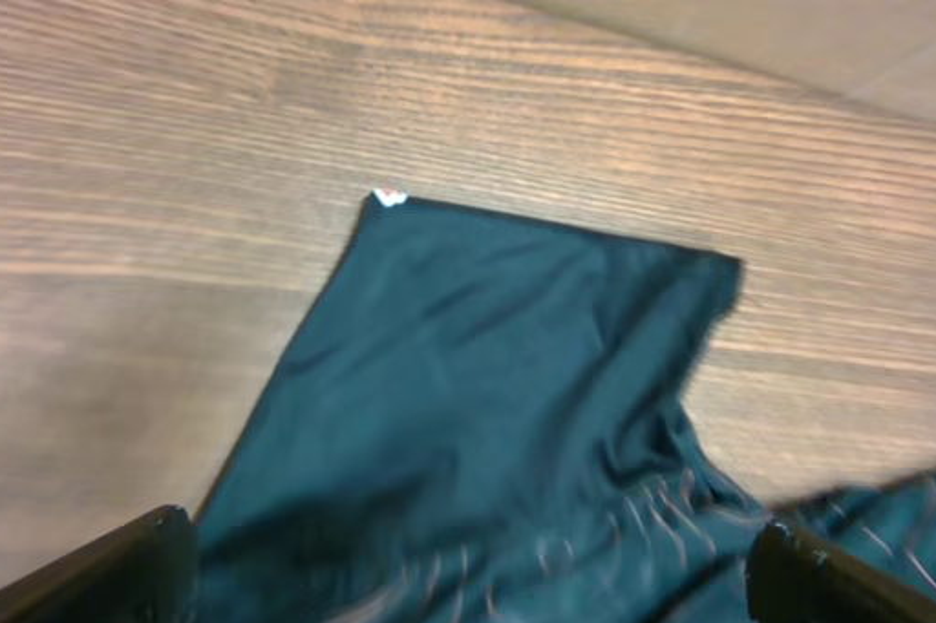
> What's the forward offset of the dark garment @ 472,505 from the fingertips along the tool axis? Measure in m.
0.123
